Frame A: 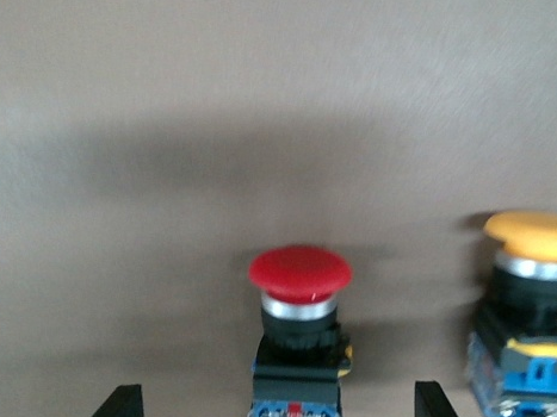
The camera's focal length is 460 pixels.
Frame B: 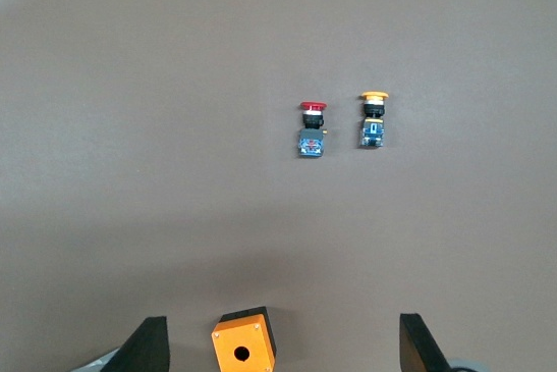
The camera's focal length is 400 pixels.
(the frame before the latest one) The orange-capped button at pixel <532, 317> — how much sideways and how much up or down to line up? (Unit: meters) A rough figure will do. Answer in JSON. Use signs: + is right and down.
{"right_m": 0.09, "down_m": -0.03}
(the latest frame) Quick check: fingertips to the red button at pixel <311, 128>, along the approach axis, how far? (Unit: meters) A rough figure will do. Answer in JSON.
{"value_m": 0.42}
